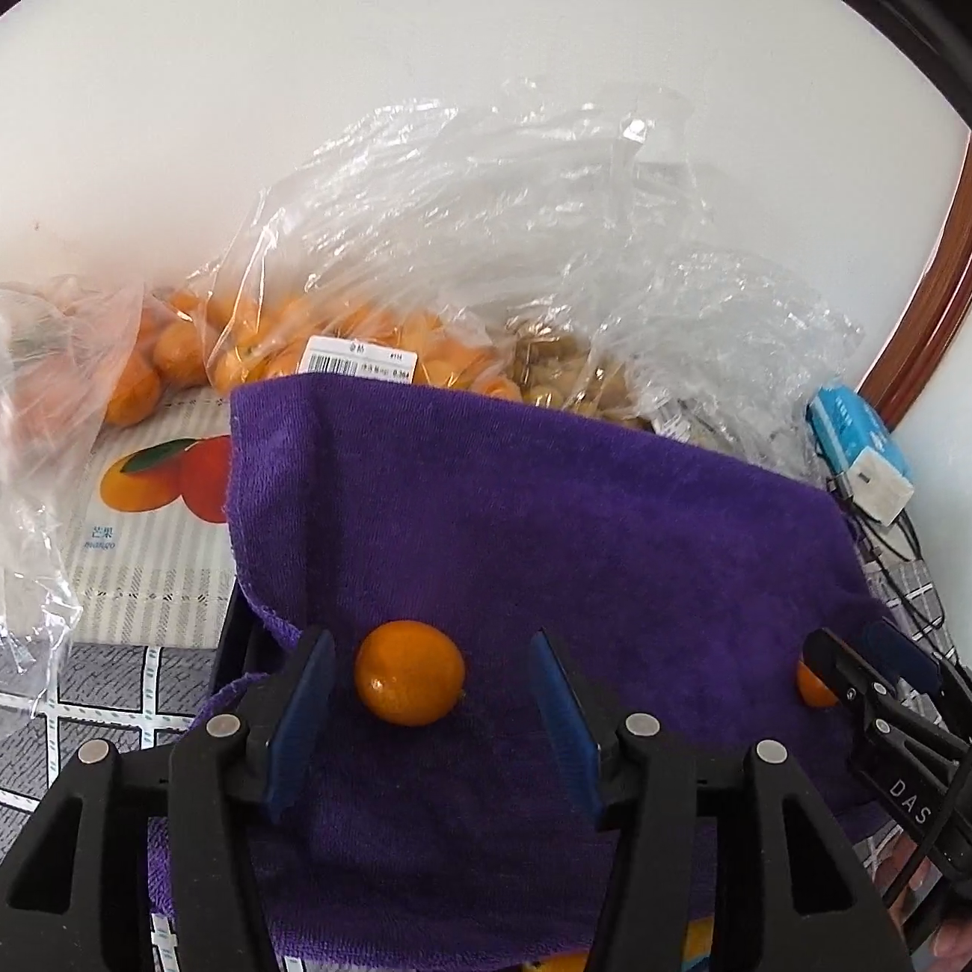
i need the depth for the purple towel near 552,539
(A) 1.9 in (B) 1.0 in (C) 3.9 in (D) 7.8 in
(D) 7.8 in
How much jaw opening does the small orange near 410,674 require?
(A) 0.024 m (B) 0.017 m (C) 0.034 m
(C) 0.034 m
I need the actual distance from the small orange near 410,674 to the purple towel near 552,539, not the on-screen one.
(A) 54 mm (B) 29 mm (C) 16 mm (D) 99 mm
(D) 99 mm
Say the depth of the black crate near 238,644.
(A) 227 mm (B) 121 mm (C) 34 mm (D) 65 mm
(B) 121 mm
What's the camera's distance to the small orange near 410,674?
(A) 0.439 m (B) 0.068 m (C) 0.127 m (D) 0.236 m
(C) 0.127 m
